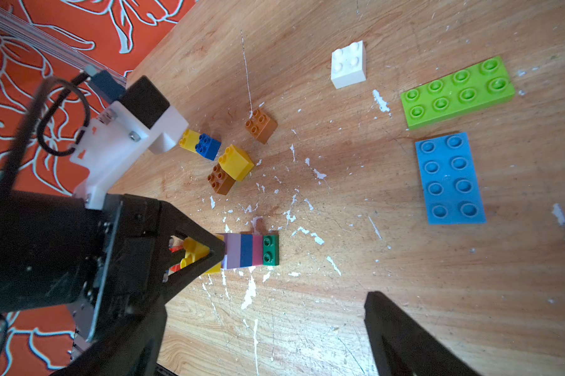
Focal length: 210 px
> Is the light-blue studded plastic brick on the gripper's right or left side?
right
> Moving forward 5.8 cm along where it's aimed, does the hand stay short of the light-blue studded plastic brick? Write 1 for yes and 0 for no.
1
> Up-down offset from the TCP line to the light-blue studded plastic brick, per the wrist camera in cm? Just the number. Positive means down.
-1
